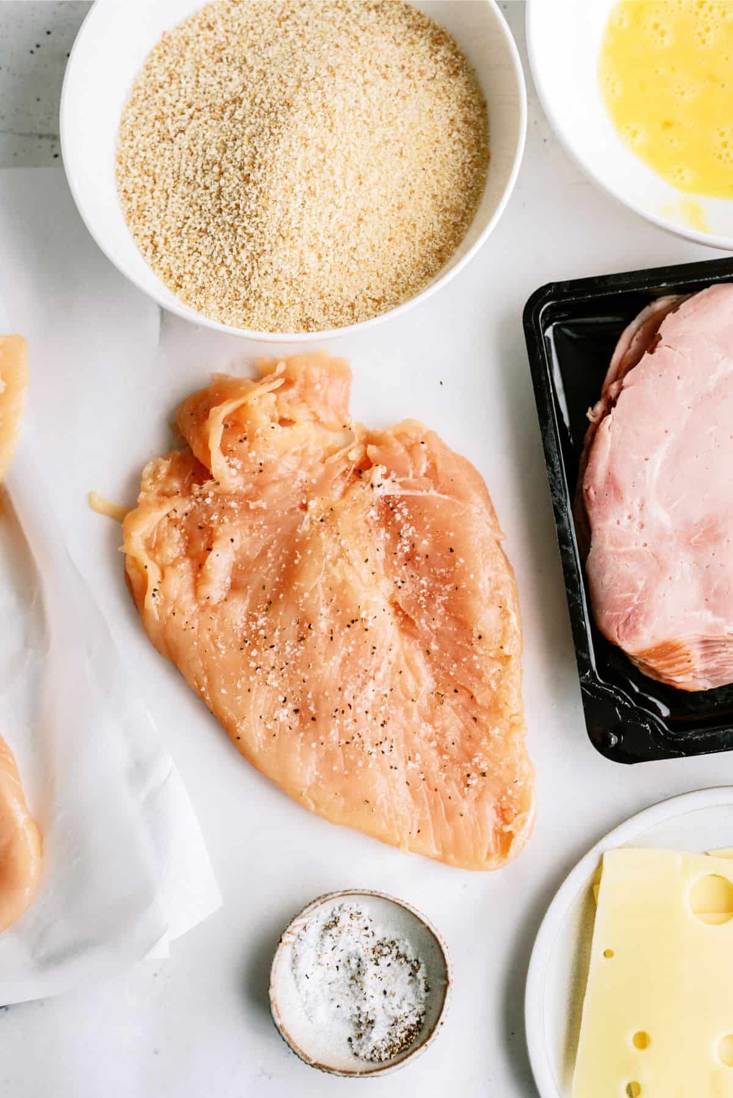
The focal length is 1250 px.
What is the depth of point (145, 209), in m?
0.416
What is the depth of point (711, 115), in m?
0.437
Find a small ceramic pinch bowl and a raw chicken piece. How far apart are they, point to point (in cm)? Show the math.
Small ceramic pinch bowl: at (320, 1038), depth ≈ 43.9 cm
Raw chicken piece: at (343, 609), depth ≈ 44.1 cm
Difference in the image plane ≈ 15.0 cm
Depth difference = 44.1 - 43.9 = 0.2 cm
Distance = √(difference in the image plane² + depth difference²) = √(15.0² + 0.2²) = 15.0 cm
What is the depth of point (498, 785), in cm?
44.5
